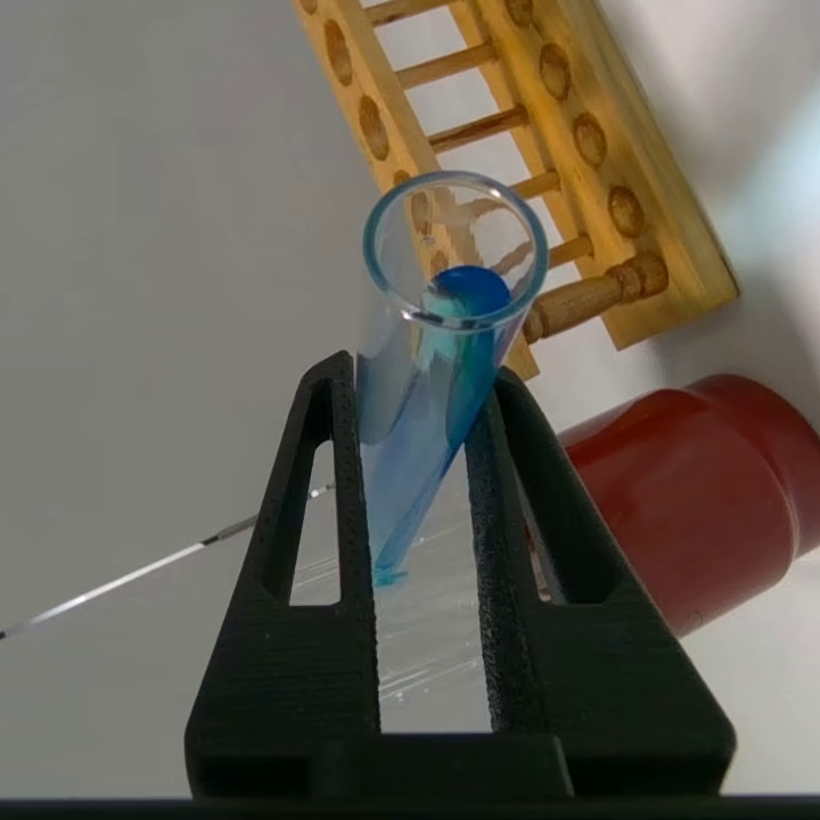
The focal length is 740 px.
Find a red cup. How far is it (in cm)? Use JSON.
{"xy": [703, 465], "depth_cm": 23.3}
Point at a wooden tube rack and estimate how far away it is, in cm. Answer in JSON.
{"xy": [607, 180], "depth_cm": 26.6}
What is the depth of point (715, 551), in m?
0.227
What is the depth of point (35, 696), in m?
0.399
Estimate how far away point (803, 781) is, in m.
0.331
